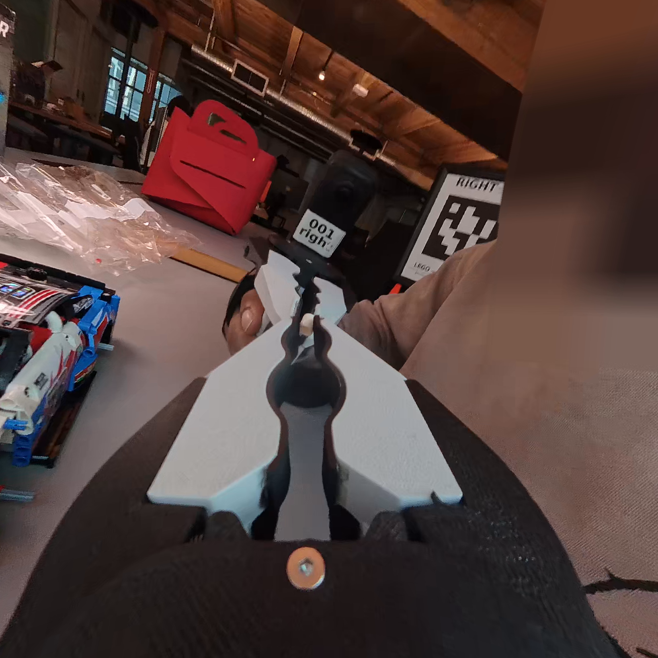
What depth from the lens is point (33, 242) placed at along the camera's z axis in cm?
42.8

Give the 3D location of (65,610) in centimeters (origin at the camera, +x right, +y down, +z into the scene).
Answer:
(-4.0, 4.3, 4.3)

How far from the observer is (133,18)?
13.595 ft

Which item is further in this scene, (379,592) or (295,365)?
(295,365)

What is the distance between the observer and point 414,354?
0.357 meters

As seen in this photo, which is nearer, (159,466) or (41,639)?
(41,639)

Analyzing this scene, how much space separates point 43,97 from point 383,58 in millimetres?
3279

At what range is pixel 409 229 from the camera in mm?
1482

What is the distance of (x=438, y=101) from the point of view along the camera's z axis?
13.123 ft

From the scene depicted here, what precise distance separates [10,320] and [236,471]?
19.8cm

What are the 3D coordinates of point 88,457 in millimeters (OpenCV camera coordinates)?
(-155, 84, 190)

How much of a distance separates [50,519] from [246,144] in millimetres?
1012

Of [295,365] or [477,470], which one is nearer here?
[477,470]

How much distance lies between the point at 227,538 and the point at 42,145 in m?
1.627

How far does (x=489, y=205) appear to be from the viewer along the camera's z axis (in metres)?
0.774

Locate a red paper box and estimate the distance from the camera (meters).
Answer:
(211, 169), 0.919 meters

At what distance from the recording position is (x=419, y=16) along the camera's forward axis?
3.268 m

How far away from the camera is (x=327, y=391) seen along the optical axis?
0.382 meters
